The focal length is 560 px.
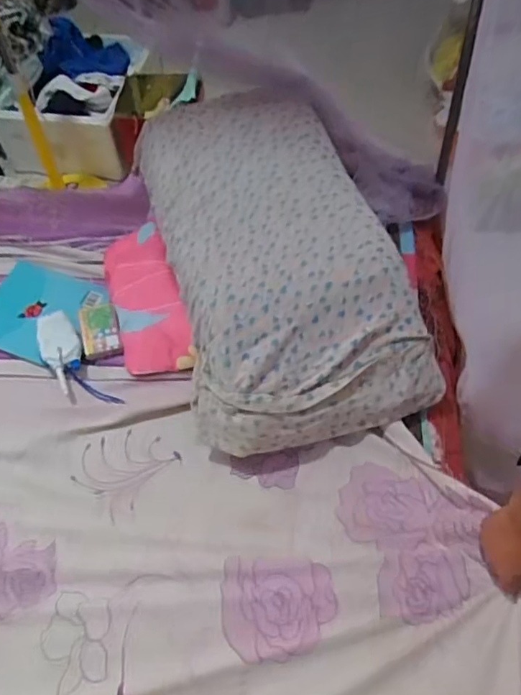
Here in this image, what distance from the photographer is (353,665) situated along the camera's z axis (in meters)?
0.64

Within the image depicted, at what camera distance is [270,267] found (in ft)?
2.58

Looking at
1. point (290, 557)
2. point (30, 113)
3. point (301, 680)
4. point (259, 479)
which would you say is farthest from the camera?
point (30, 113)

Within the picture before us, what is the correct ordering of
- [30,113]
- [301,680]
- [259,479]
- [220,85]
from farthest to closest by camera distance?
1. [30,113]
2. [220,85]
3. [259,479]
4. [301,680]

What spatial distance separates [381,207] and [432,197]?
0.385ft

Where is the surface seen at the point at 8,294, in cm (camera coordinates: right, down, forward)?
(-45.4, -9.6, 101.2)

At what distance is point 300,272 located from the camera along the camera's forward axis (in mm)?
773

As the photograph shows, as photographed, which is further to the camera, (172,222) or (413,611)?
(172,222)

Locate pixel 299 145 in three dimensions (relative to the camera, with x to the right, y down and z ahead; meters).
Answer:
(0.064, -0.334, 0.922)

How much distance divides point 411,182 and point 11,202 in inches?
31.42

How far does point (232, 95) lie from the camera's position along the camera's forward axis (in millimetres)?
1020

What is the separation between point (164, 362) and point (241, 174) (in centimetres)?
32.8

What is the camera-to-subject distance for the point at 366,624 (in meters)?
0.66

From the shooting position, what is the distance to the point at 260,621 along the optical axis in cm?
67.2

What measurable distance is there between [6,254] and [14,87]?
93.4 centimetres

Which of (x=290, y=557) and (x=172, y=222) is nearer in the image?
(x=290, y=557)

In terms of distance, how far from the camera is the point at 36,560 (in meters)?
0.74

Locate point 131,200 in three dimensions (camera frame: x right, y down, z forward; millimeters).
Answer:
(-253, -289, 1102)

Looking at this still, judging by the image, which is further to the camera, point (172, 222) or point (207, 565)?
point (172, 222)

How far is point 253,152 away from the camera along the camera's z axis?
35.78 inches

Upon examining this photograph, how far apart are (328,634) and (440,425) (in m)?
0.34

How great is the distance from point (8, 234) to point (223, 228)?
1.655 feet

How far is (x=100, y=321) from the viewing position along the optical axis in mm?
951
